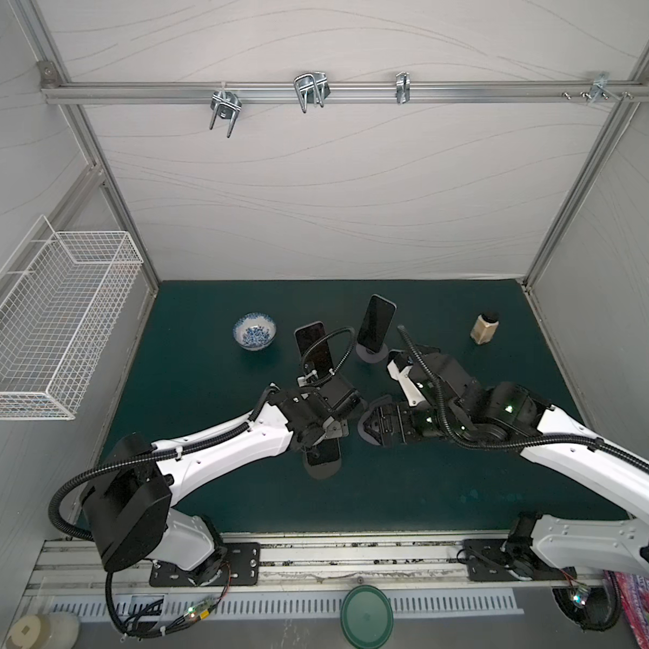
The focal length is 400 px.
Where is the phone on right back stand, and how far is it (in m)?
(378, 316), 1.101 m
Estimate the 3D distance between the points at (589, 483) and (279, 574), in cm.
56.6
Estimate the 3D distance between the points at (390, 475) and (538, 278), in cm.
80.1
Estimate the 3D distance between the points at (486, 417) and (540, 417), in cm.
6.2
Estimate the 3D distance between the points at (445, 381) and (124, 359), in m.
0.933
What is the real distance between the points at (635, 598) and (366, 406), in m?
0.594
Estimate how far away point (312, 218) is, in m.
1.110
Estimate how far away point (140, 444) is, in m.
0.454
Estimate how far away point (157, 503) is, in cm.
40.6
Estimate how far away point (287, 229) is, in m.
1.127
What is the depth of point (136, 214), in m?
1.081
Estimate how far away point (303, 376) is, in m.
0.743
